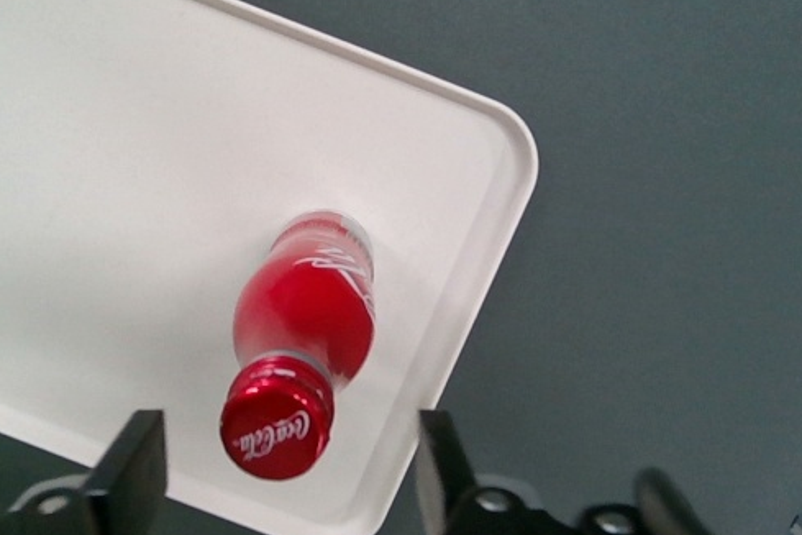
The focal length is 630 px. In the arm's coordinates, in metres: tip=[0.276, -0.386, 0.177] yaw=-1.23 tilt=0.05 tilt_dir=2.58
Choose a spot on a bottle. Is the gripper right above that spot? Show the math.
Bottle: at (305, 307)
Going straight down, the gripper lands at: (282, 436)
Gap right in the picture ~ 0.004 m
Gap up in the picture ~ 0.019 m
Picture right, in the arm's axes = (cos(yaw), sin(yaw)) = (cos(-1.23), sin(-1.23)) = (0.334, -0.942)
Picture up, in the arm's axes = (-sin(yaw), cos(yaw)) = (0.942, 0.334)
Move = gap right * picture right + gap up * picture up = 0.004 * (0.334, -0.942) + 0.019 * (0.942, 0.334) = (0.019, 0.003) m
Goal = tip + move = (0.276, -0.386) + (0.019, 0.003) = (0.295, -0.383) m
Length of the move = sqrt(0.019**2 + 0.003**2) = 0.019 m
Lined up (within 0.02 m)? 0.019 < 0.02, so yes
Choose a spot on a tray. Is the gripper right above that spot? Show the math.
Tray: at (58, 143)
Going straight down, the gripper lands at: (282, 436)
Gap right in the picture ~ -0.133 m
Gap up in the picture ~ 0.066 m
Picture right, in the arm's axes = (cos(yaw), sin(yaw)) = (cos(-1.23), sin(-1.23)) = (0.334, -0.942)
Picture up, in the arm's axes = (-sin(yaw), cos(yaw)) = (0.942, 0.334)
Move = gap right * picture right + gap up * picture up = -0.133 * (0.334, -0.942) + 0.066 * (0.942, 0.334) = (0.018, 0.147) m
Goal = tip + move = (0.276, -0.386) + (0.018, 0.147) = (0.294, -0.239) m
Length of the move = sqrt(0.018**2 + 0.147**2) = 0.148 m
Lined up (within 0.02 m)? 0.148 >= 0.02, so no
